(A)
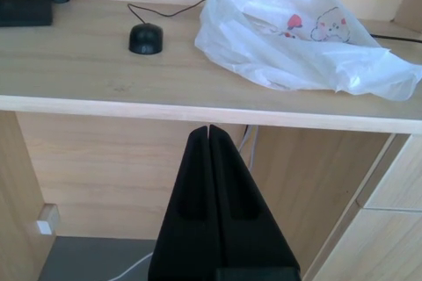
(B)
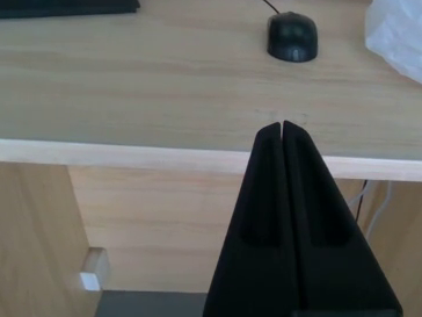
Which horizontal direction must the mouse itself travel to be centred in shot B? Left
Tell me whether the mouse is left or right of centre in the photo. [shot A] Left
